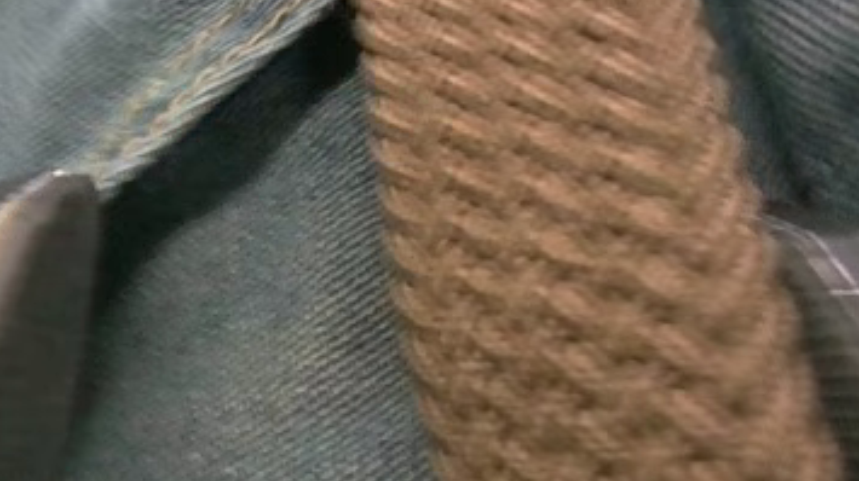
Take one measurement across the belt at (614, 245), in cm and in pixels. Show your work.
Actual size: about 3.0 cm
Opposite edges: (399, 316), (757, 199)
Size in pixels = sqrt((757 - 399)^2 + (316 - 199)^2) = 377 px
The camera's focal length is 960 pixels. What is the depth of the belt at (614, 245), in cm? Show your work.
Depth = focal length * actual size / size in pixels = 960 * 3.0 / 377 = 7.6 cm
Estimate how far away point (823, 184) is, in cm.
9.1
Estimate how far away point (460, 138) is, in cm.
8.1
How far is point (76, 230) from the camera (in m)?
0.08
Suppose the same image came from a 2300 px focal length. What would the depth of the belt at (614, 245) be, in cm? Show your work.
Depth = focal length * actual size / size in pixels = 2300 * 3.0 / 377 = 18.3 cm
